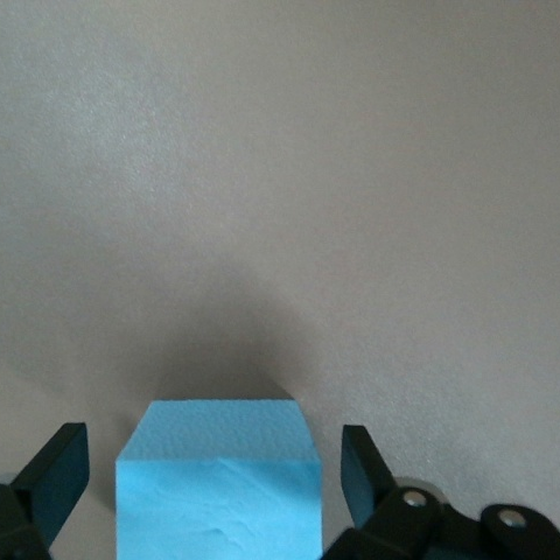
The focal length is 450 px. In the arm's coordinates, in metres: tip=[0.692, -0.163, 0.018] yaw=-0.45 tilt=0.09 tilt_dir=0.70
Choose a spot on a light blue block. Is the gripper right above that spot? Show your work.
Light blue block: pixel (219, 478)
Where the gripper would land: (214, 455)
Offset right in the picture ≈ 0.003 m
Offset up in the picture ≈ 0.007 m (as if seen from straight overhead; perspective puts the point's pixel below the landing spot)
Picture right, in the arm's axes = (cos(yaw), sin(yaw)) = (cos(-0.45), sin(-0.45)) = (0.900, -0.435)
Picture up, in the arm's axes = (-sin(yaw), cos(yaw)) = (0.435, 0.900)
Move = offset right · picture right + offset up · picture up = 0.003 · (0.900, -0.435) + 0.007 · (0.435, 0.900) = (0.006, 0.005) m
Goal = tip + move = (0.692, -0.163) + (0.006, 0.005) = (0.698, -0.158) m
Length of the move = √(0.006² + 0.005²) = 0.008 m
Lined up (within 0.02 m)? 0.008 < 0.02, so yes
